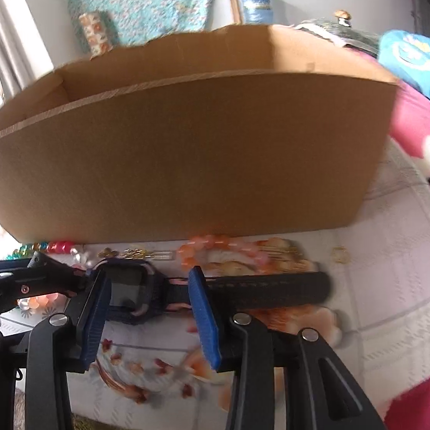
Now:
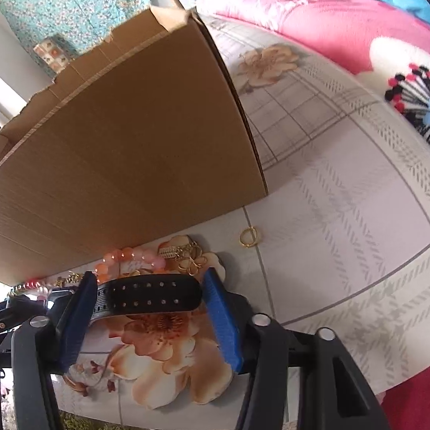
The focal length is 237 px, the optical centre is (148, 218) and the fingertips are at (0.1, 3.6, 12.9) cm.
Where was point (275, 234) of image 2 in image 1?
[358, 257]
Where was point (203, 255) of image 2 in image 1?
[301, 261]
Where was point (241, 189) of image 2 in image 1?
[334, 213]
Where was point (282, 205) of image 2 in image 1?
[361, 236]
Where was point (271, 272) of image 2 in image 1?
[357, 287]
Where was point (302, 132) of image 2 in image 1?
[377, 187]
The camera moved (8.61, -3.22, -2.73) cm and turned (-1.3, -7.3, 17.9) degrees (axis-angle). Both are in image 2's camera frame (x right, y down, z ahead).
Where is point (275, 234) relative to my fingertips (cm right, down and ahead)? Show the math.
Same point in image 1: (358, 257)
Lens distortion: too large to triangulate
Depth ≈ 12.0 cm
Right of the camera ≈ 7.2 cm
Down from the camera ≈ 0.9 cm
Offset = (right, down, depth) − fingertips = (7.2, 0.9, 12.0) − (0.1, 3.6, 12.9) = (7.1, -2.7, -0.9) cm
Between the fingers? no
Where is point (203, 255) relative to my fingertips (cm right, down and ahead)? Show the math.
Same point in image 1: (301, 261)
Lens distortion: too large to triangulate
Depth ≈ 14.3 cm
Right of the camera = (x − centre x) × depth ÷ focal length = (203 − 148) × 14.3 ÷ 237 = 3.3 cm
Down from the camera = (y − centre y) × depth ÷ focal length = (255 − 218) × 14.3 ÷ 237 = 2.2 cm
Offset = (right, down, depth) − fingertips = (3.3, 2.2, 14.3) − (0.1, 3.6, 12.9) = (3.2, -1.4, 1.4) cm
Between the fingers? no
